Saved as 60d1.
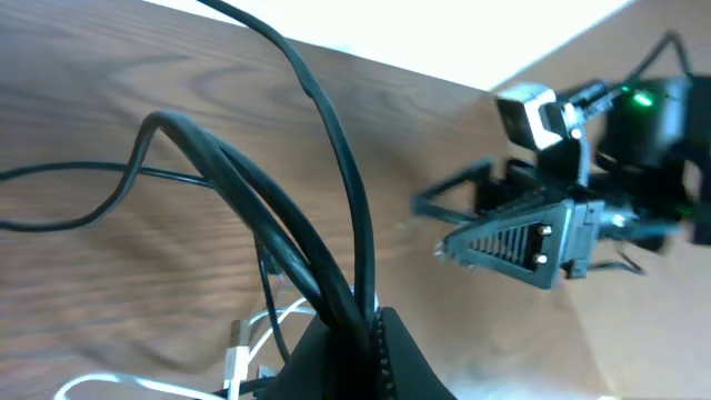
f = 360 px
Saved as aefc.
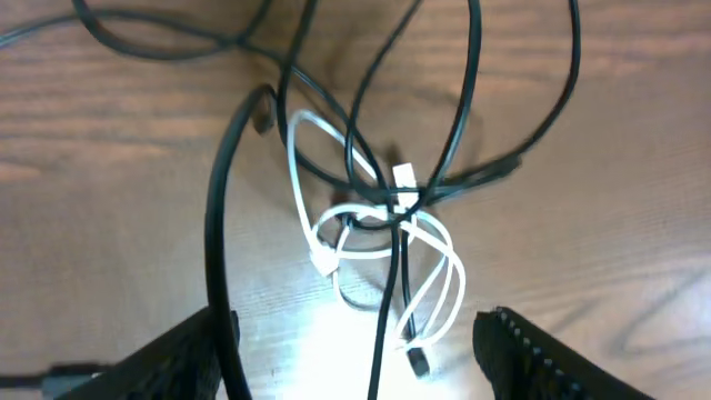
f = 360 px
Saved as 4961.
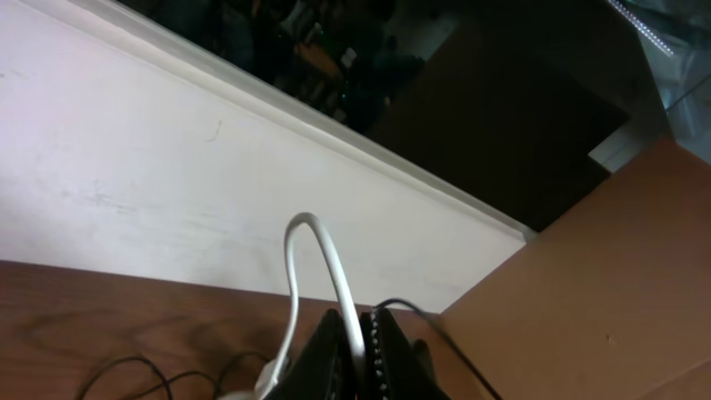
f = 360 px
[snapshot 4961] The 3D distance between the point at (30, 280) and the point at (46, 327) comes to 7.4cm.
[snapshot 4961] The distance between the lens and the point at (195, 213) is 54.1cm.
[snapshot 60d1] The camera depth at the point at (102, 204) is 29.3cm.
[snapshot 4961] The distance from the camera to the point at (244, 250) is 63.5cm.
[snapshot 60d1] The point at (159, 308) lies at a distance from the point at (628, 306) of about 92.7cm.
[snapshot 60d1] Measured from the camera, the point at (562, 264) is 24.2cm away.
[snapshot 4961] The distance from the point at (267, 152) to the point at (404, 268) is 49.4cm.
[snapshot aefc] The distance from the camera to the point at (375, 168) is 25.0cm.
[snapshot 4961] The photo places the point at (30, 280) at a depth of 48.4cm.
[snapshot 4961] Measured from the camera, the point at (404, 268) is 87.6cm away.
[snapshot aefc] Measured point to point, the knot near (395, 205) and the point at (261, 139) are 10.2cm apart.
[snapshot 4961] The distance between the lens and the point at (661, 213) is 81.2cm.
